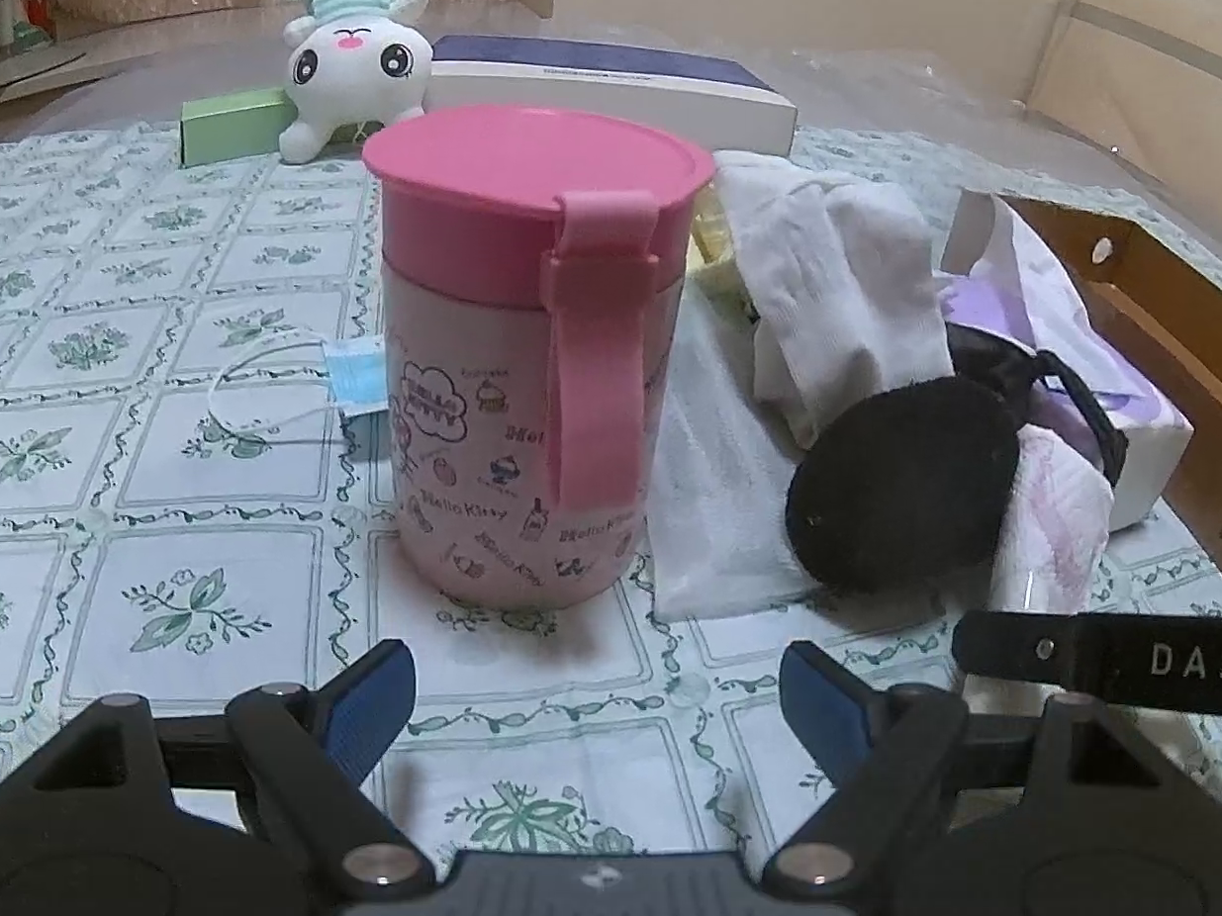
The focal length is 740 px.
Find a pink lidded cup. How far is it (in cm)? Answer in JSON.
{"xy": [520, 382], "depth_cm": 17.6}
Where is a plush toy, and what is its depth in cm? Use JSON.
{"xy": [357, 55], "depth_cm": 48.1}
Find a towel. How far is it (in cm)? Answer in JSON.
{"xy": [1060, 520], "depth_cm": 19.8}
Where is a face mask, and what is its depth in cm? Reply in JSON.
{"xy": [352, 377], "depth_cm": 30.4}
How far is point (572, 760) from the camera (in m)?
0.191
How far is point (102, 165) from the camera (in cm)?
50.5
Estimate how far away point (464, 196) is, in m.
0.147
